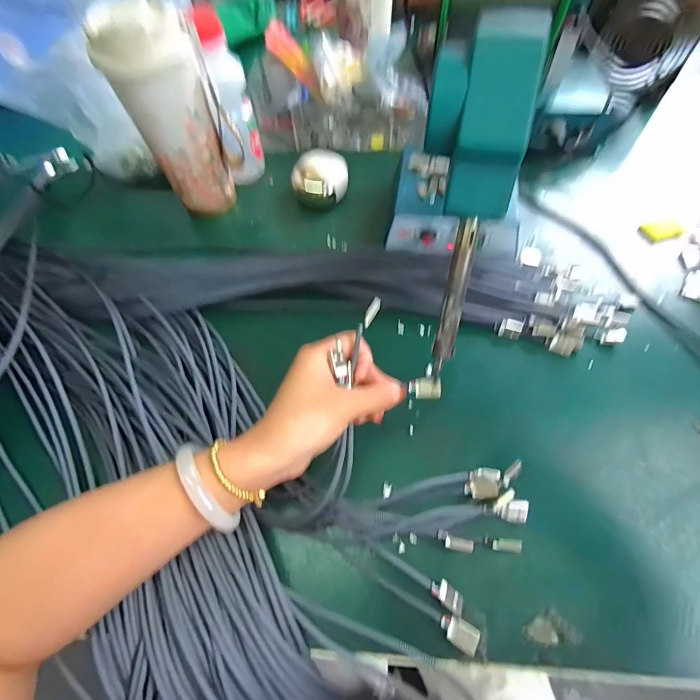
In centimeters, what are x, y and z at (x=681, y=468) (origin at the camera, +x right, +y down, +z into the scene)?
(25.5, 9.1, 29.3)

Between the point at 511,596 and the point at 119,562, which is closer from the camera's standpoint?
the point at 119,562

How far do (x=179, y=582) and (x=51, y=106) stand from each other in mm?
538

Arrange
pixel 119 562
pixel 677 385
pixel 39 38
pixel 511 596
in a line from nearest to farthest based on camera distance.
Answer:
pixel 119 562 < pixel 511 596 < pixel 677 385 < pixel 39 38

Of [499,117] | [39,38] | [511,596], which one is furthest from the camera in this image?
[39,38]

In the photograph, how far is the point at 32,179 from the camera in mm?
487

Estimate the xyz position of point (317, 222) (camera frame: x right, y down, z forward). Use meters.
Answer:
(-0.039, -0.153, 0.456)

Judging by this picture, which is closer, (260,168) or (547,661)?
(547,661)

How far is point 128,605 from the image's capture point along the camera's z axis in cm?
26.1

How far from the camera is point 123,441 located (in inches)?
12.31

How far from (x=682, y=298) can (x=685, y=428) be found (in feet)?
0.477

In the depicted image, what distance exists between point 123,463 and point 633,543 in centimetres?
38.8

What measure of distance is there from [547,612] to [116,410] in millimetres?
355

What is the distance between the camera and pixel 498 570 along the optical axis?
262mm

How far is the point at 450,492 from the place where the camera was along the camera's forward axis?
0.926 feet

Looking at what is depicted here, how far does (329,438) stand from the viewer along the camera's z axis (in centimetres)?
25.5

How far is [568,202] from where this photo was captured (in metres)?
0.456

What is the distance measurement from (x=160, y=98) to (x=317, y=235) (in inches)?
7.55

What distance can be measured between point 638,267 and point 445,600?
0.382 m

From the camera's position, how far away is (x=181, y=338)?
0.366m

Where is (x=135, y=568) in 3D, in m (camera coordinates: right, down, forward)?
(-0.137, 0.140, 0.243)

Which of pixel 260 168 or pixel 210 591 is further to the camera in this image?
pixel 260 168

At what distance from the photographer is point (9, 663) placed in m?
0.212
